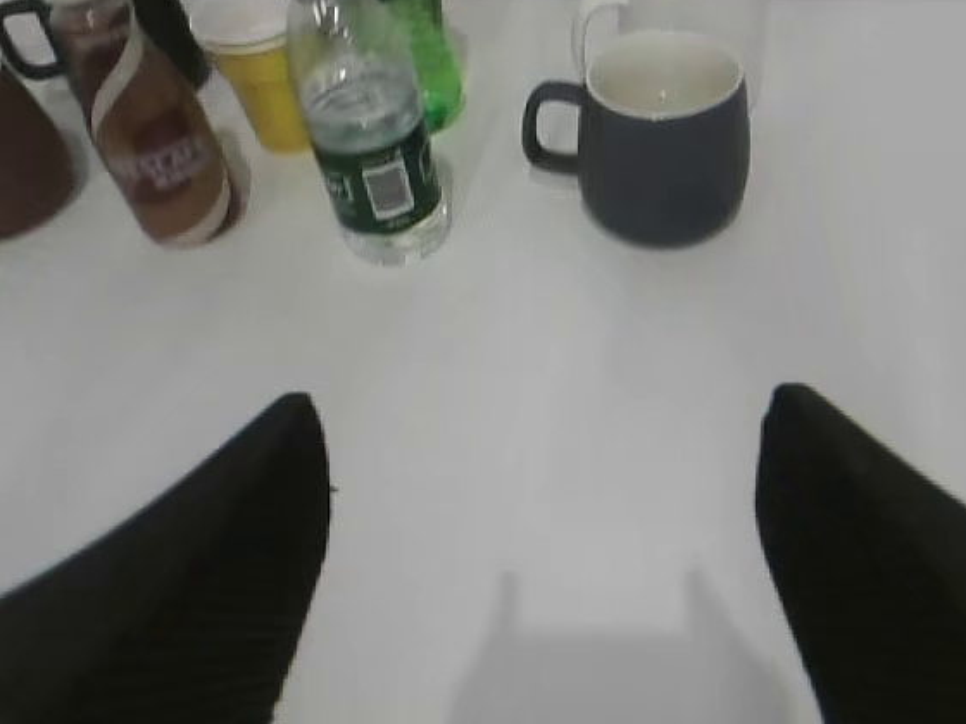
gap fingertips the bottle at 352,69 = 287 millimeters
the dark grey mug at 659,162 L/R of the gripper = right
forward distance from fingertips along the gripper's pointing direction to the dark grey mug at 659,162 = 274 millimeters
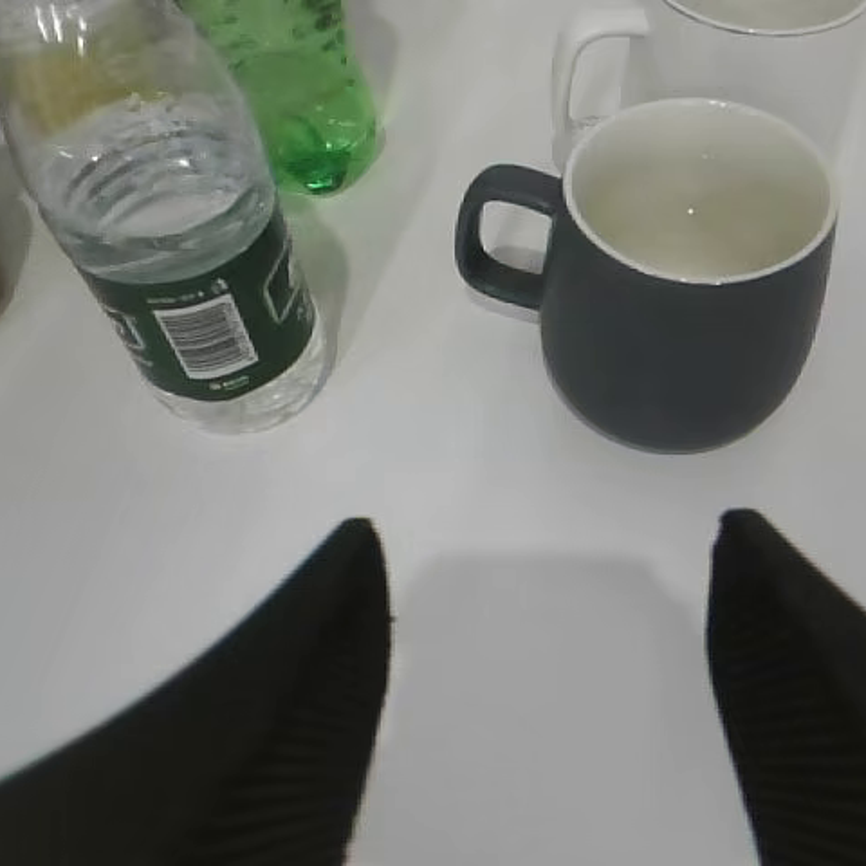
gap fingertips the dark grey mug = 117 millimeters
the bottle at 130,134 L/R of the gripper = left
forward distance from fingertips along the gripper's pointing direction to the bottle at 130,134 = 112 millimeters
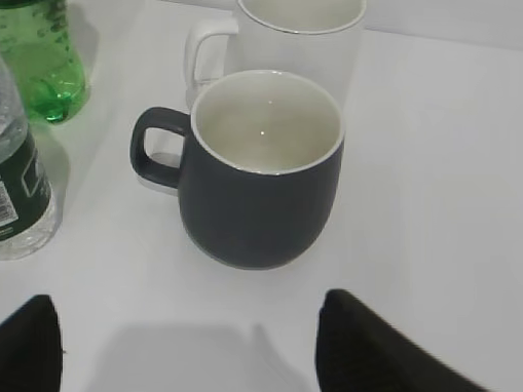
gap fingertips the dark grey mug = 117 millimeters
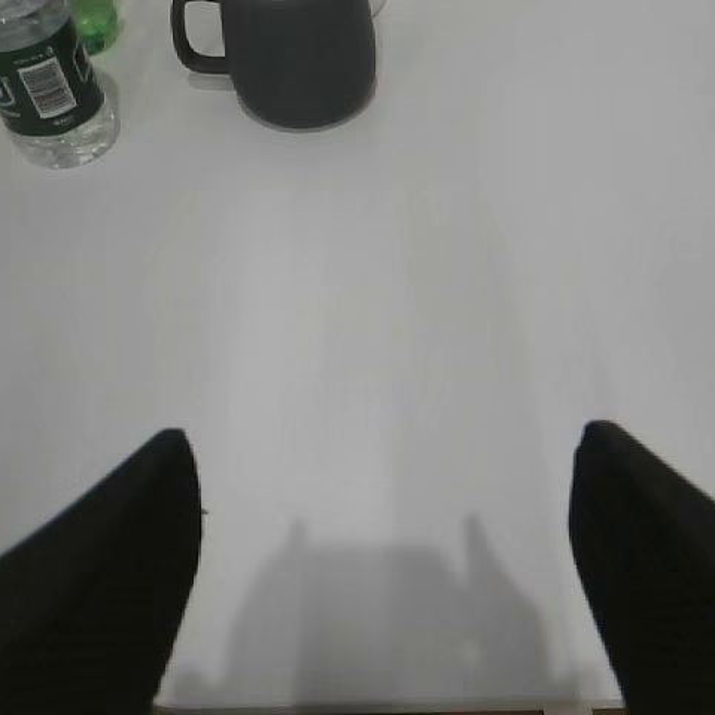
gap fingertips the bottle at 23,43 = 340 millimeters
